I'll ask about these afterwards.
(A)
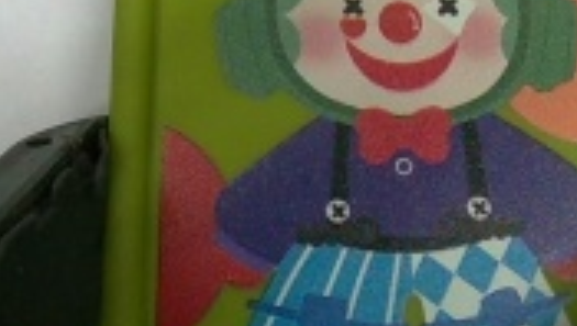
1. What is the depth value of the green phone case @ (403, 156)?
I'd say 8.5 cm.
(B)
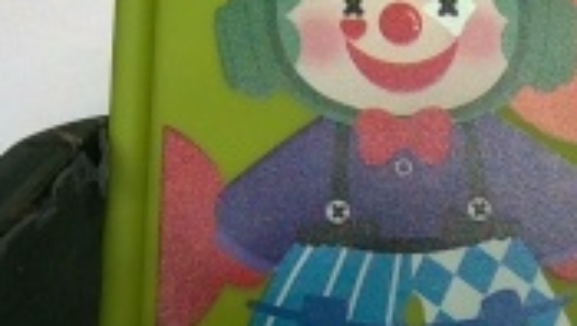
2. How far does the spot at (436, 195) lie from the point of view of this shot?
Around 8.5 cm.
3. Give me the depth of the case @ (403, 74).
Around 8.8 cm.
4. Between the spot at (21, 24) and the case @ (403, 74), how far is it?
Somewhere around 26.3 cm.
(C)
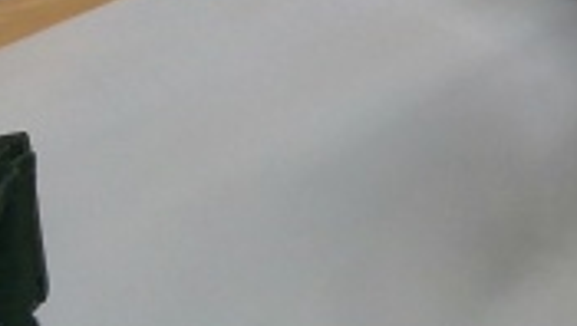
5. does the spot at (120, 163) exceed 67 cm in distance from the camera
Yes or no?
No
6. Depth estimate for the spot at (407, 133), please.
32.9 cm.
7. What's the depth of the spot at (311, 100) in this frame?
It's about 35.3 cm away.
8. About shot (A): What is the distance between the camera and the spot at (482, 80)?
Approximately 8.6 cm.
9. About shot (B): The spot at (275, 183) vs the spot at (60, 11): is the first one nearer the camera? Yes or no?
Yes
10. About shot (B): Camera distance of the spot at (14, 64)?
It's 29.8 cm away.
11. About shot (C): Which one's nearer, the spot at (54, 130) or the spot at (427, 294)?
The spot at (427, 294) is nearer.
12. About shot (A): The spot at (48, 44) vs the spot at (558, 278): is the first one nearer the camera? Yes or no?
No
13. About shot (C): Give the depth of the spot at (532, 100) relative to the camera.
The depth is 33.8 cm.
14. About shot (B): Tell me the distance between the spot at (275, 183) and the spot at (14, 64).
24.3 cm or so.
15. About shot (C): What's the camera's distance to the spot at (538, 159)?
Its depth is about 31.0 cm.
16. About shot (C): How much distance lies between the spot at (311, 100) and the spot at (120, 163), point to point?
9.6 cm or so.
